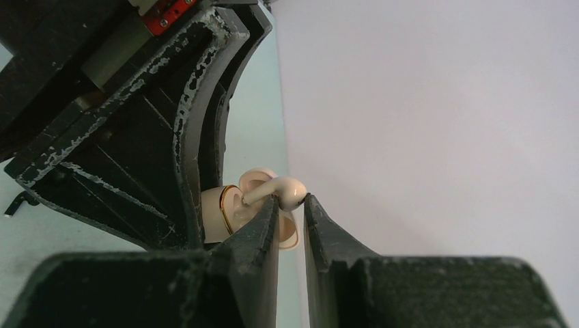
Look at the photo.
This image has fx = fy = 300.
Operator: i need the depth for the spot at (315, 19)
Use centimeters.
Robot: Looks like 82.1 centimeters.
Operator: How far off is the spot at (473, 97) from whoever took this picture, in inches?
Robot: It's about 25.4 inches away.
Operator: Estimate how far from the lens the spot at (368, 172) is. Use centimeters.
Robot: Its depth is about 73.2 centimeters.
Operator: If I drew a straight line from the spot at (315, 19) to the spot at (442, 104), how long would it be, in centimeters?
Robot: I get 41.7 centimeters.
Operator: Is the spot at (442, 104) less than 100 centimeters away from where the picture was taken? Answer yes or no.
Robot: Yes
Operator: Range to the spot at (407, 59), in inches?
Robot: Around 28.0 inches.
